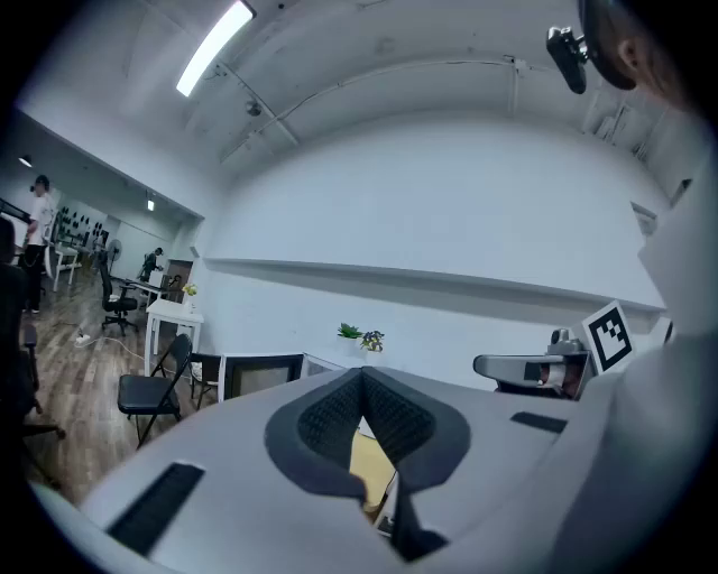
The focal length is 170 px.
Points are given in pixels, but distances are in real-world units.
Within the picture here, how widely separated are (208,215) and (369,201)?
2.867 metres

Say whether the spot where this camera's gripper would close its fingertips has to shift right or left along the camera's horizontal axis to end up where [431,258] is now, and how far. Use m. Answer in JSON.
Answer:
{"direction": "right", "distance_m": 0.331}

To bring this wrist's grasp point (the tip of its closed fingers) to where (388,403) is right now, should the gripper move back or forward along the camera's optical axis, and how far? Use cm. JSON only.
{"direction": "back", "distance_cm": 3.3}

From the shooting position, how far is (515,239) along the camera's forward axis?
61.5 centimetres

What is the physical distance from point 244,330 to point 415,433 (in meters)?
1.874

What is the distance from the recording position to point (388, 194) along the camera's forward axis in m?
0.948

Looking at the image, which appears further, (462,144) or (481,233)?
(462,144)

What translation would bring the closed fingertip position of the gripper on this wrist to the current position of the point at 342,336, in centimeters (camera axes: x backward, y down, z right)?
(-70.4, 19.3, -9.2)

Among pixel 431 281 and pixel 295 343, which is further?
pixel 295 343

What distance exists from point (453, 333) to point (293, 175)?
6.314 ft

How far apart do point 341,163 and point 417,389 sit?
5.198 ft

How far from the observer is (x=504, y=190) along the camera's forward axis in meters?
0.674

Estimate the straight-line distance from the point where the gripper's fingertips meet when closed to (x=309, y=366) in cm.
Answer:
75.2

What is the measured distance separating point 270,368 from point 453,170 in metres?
1.386

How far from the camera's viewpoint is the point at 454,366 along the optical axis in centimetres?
73.8

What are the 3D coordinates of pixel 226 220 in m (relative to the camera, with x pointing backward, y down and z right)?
(-1.999, -0.977, -1.947)

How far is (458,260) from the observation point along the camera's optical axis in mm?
710

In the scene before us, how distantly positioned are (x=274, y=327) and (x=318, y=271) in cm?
60.7

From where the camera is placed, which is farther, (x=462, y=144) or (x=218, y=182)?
(x=218, y=182)

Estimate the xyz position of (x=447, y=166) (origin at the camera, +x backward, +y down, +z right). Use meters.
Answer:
(-0.839, -0.740, 0.533)

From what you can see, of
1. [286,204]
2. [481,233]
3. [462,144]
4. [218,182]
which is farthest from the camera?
[218,182]

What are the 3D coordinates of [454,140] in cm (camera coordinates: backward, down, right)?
(-85.7, -101.3, 65.5)

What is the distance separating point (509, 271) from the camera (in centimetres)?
60.3

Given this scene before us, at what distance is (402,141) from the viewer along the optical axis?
1.024 metres

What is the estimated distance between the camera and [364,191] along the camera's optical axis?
1.031 metres

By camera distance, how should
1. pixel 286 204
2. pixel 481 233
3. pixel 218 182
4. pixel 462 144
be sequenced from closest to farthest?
pixel 481 233 < pixel 462 144 < pixel 286 204 < pixel 218 182

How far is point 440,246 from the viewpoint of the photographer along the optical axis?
75.8cm
